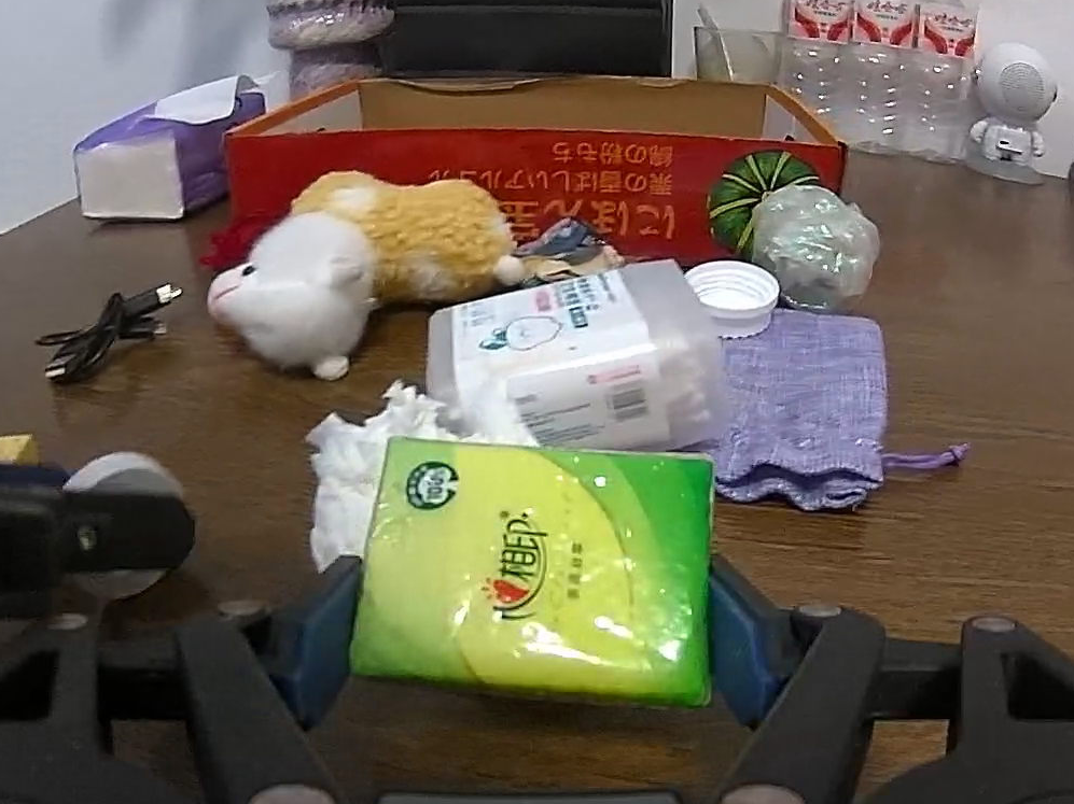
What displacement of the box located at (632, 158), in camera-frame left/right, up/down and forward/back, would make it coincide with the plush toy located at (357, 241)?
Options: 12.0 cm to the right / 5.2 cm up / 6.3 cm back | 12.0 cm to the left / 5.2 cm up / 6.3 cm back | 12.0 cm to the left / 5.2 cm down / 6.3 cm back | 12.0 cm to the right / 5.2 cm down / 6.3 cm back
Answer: 12.0 cm to the left / 5.2 cm down / 6.3 cm back
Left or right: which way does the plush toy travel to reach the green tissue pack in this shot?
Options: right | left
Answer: right
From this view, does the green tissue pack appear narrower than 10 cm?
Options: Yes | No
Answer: Yes
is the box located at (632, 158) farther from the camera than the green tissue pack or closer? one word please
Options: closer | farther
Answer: farther
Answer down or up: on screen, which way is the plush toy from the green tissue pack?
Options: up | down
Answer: up
